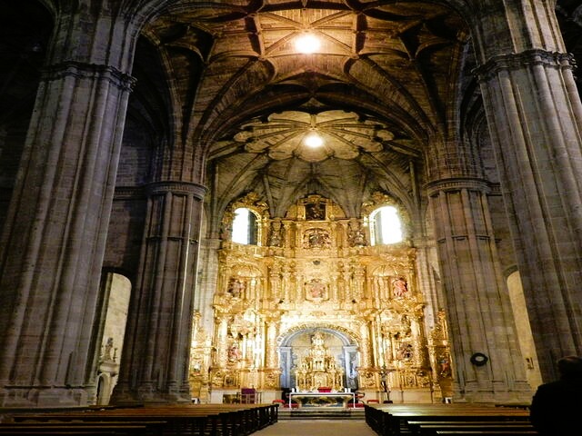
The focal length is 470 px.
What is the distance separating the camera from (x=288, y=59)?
19438mm

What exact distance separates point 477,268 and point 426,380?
10.1 meters

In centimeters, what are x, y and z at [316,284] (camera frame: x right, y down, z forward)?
(156, 403, 2811)

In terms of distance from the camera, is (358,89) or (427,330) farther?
(427,330)

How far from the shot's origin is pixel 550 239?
8875 millimetres

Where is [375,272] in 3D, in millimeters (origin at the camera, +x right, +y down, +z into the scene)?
(5016, 3226, 27766)

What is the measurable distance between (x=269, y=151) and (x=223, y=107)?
25.8ft

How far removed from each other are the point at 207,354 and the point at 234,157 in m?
11.5

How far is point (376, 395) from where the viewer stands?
80.5 ft

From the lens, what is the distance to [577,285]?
8.43m

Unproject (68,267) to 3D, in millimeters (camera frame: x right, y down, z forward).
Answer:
(-4376, 975, 9164)

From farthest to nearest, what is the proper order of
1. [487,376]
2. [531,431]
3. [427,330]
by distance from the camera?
1. [427,330]
2. [487,376]
3. [531,431]

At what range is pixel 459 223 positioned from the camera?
1727 cm

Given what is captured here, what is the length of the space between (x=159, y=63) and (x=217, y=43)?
2.38 meters

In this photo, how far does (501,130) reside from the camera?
33.3 feet

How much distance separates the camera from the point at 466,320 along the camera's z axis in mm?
15977

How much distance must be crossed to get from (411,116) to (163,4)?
36.5 feet

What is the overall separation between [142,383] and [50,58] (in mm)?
10374

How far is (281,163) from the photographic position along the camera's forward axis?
97.6 ft

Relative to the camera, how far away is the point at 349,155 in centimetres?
2838

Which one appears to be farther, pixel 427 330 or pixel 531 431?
pixel 427 330

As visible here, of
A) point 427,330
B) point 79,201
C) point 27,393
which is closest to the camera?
point 27,393

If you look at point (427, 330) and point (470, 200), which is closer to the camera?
point (470, 200)
